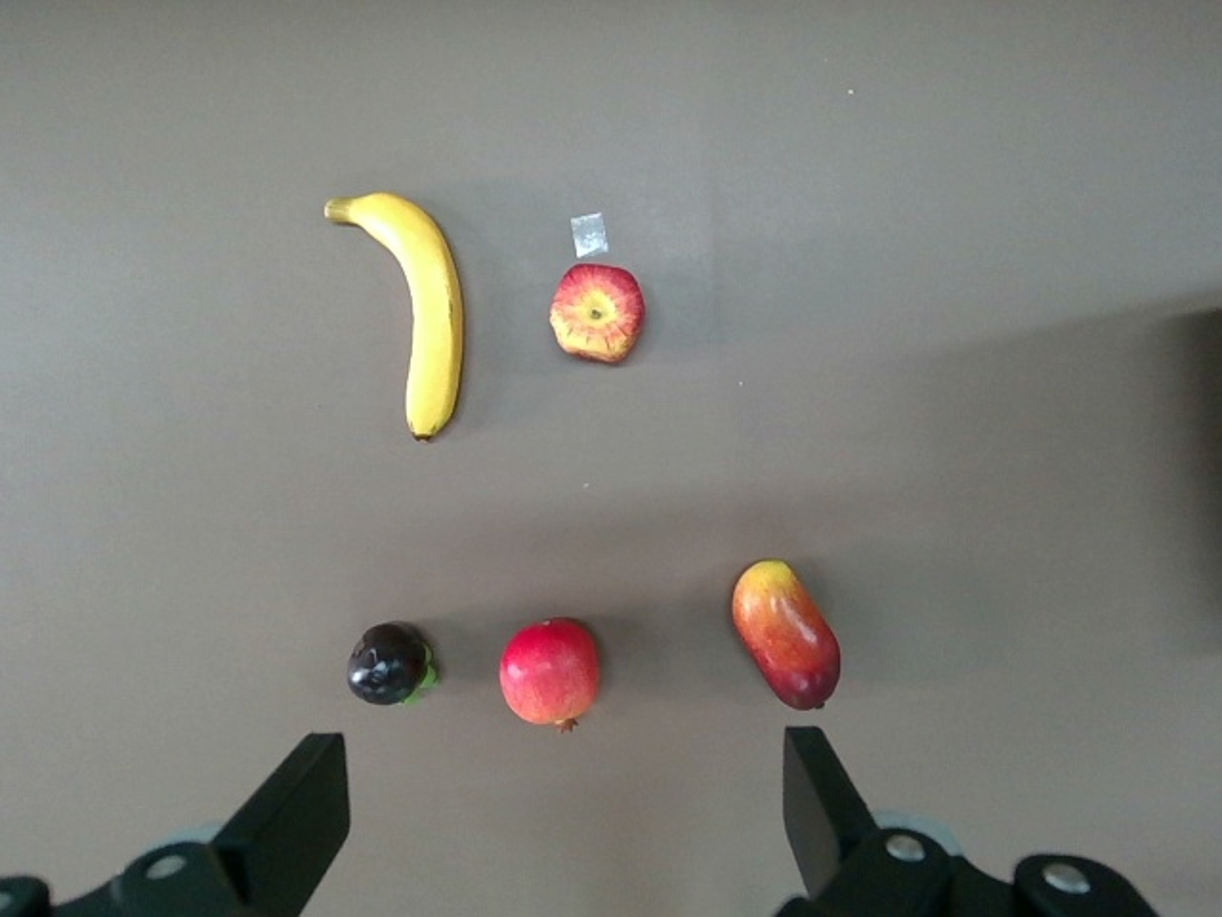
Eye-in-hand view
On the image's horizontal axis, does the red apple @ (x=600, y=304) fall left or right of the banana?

right

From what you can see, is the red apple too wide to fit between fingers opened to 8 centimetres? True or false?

false

